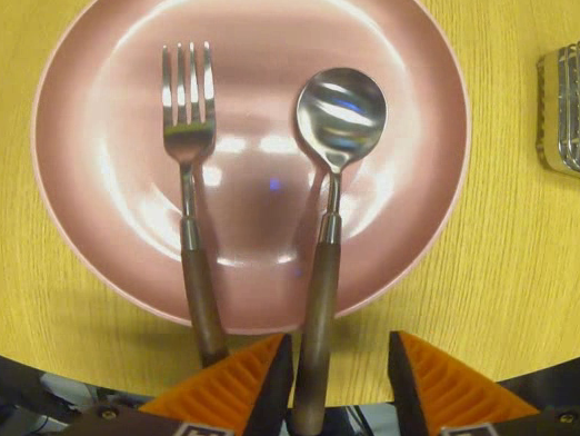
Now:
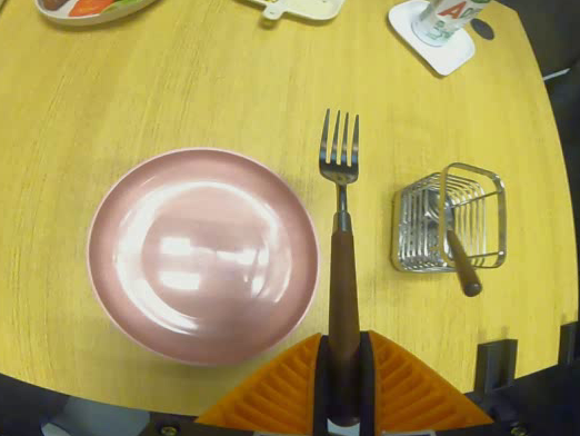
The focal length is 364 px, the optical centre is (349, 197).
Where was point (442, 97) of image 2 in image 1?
out of view
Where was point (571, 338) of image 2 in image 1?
out of view
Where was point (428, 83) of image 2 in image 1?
out of view
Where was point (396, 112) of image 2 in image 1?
out of view
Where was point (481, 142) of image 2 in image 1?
out of view
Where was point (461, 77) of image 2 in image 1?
out of view
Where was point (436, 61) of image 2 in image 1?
out of view
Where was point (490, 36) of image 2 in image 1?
out of view
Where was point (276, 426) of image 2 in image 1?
on the gripper
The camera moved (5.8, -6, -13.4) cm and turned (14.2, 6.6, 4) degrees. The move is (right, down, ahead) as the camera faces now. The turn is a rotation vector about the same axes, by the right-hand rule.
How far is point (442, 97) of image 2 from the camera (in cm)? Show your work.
In image 1: out of view, so can't triangulate
Estimated depth ≈ 48.6 cm
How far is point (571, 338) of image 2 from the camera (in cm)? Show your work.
In image 1: out of view, so can't triangulate
Estimated depth ≈ 43.8 cm
